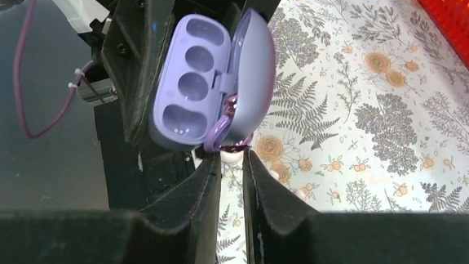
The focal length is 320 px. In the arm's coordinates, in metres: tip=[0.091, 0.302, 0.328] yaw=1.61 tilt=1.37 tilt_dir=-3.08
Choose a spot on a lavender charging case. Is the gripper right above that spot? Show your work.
Lavender charging case: at (210, 67)
Spot straight below the gripper: (231, 156)
Error right in the picture ≈ -0.008 m
Error up in the picture ≈ 0.032 m
Picture right, in the arm's axes = (cos(yaw), sin(yaw)) = (cos(1.61), sin(1.61)) = (-0.039, 0.999)
Picture up, in the arm's axes = (-sin(yaw), cos(yaw)) = (-0.999, -0.039)
Move = error right · picture right + error up · picture up = -0.008 · (-0.039, 0.999) + 0.032 · (-0.999, -0.039) = (-0.032, -0.009) m
Goal = tip + move = (0.091, 0.302) + (-0.032, -0.009) = (0.059, 0.293) m
Length of the move = √((-0.032)² + (-0.009)²) = 0.033 m
Lined up (within 0.02 m)? 0.033 ≥ 0.02, so no
